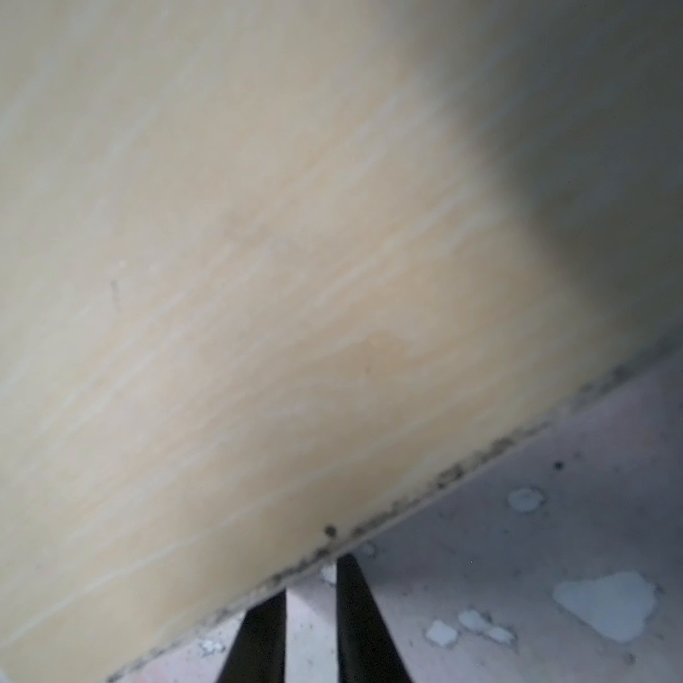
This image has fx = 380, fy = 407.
Question: how much do we translate the arm in the plane perpendicular to the gripper's axis to target the pale wood board @ <171, 268>
Answer: left by 0.8 inches; up by 2.8 inches

